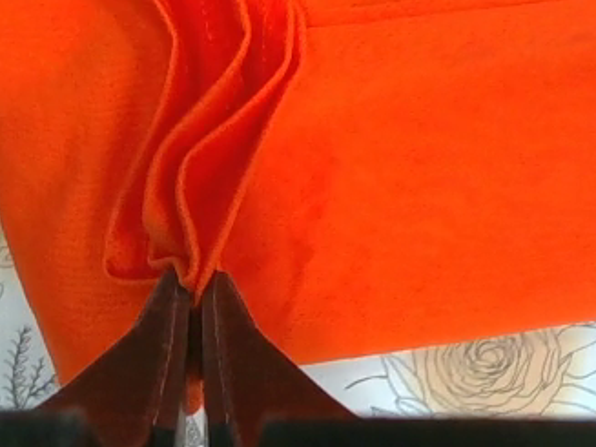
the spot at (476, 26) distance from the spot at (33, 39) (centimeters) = 11.3
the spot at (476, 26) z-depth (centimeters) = 18.5
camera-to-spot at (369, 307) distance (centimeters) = 19.4
